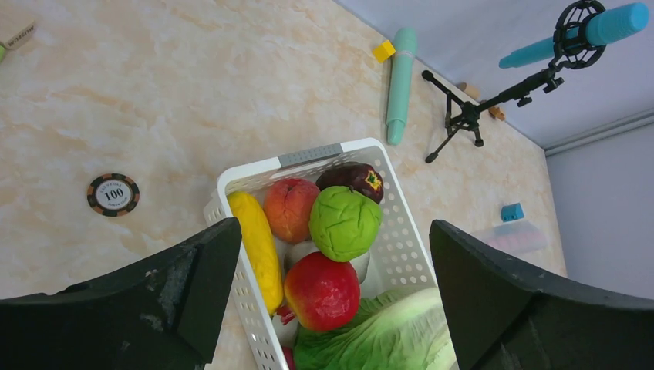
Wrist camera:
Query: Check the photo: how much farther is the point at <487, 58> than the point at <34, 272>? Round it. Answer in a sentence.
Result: My estimate is 17 inches.
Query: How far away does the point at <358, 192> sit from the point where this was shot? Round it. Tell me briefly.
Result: Close to 13 inches.
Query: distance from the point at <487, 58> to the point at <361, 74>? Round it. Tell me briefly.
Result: Looks like 12 inches.
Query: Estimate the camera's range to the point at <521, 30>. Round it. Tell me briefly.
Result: Around 24 inches.
